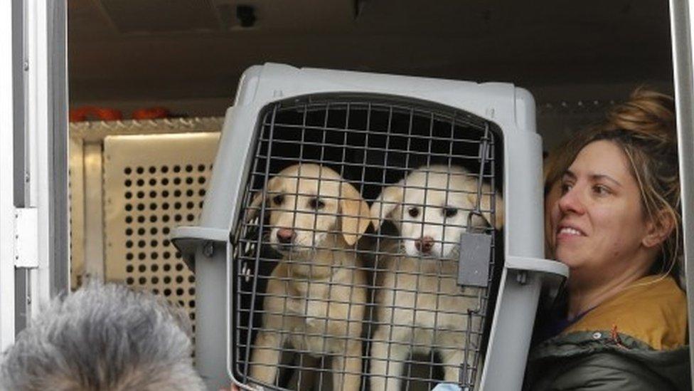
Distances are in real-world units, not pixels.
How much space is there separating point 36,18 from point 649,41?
69.3 inches

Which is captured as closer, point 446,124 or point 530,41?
point 446,124

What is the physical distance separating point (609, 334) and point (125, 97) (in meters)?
1.81

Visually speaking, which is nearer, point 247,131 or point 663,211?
point 247,131

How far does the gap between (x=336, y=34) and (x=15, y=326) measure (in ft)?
5.01

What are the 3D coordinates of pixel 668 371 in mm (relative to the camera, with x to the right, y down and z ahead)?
(533, 291, 1833)

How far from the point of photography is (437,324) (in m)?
1.83

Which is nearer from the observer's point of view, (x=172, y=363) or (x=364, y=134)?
(x=172, y=363)

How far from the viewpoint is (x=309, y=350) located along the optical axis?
1861mm

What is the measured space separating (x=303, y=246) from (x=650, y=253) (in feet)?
2.31

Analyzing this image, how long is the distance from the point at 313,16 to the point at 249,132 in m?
1.01

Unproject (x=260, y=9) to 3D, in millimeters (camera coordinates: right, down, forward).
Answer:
(-206, -442, 2635)

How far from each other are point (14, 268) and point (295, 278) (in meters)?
0.51

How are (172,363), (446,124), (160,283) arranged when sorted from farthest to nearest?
1. (160,283)
2. (446,124)
3. (172,363)

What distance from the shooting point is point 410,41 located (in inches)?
116

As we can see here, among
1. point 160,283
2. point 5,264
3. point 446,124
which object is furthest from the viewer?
point 160,283

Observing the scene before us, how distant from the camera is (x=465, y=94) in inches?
67.7

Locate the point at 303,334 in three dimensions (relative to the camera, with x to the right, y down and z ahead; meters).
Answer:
(-0.07, 0.23, 1.80)

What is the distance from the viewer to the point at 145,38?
9.26ft

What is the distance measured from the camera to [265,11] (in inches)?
104

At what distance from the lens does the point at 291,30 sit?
9.20 ft

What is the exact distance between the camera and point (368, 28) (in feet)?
9.24

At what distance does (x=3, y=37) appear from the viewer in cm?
154
